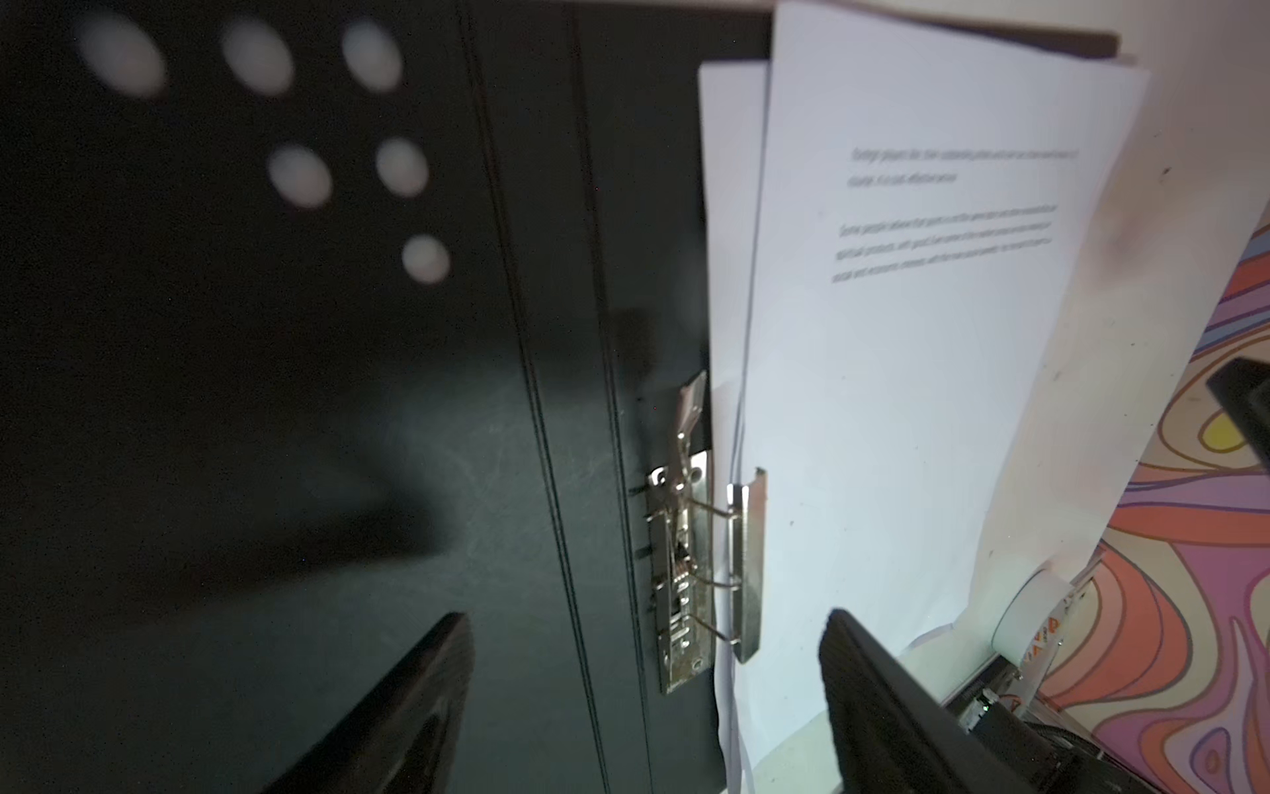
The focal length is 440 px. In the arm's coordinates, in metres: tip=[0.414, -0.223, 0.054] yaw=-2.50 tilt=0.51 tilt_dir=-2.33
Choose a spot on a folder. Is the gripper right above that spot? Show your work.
Folder: at (344, 412)
Spot straight below the gripper: (568, 537)
Gap right in the picture ≈ -0.044 m
Gap up in the picture ≈ 0.046 m
Picture right, in the arm's axes = (cos(yaw), sin(yaw)) = (cos(-2.50), sin(-2.50)) = (-0.801, -0.598)
Picture up, in the arm's axes = (-sin(yaw), cos(yaw)) = (0.598, -0.801)
Move = gap right × picture right + gap up × picture up = -0.044 × (-0.801, -0.598) + 0.046 × (0.598, -0.801) = (0.063, -0.011) m
New position = tip + move = (0.414, -0.223) + (0.063, -0.011) = (0.477, -0.234) m
Length of the move = √(0.063² + (-0.011)²) = 0.064 m
Lined up (within 0.02 m)? 0.064 ≥ 0.02, so no
